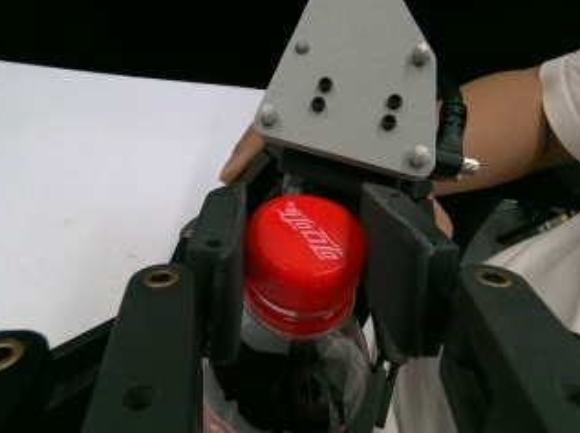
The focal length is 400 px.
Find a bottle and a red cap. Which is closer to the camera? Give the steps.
Bottle: at (288, 388), depth ≈ 11.9 cm
Red cap: at (304, 232), depth ≈ 9.8 cm
Depths: 9.8 < 11.9
Closer: red cap
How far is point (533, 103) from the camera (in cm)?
33.1
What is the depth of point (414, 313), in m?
0.081
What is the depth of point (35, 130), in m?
0.419
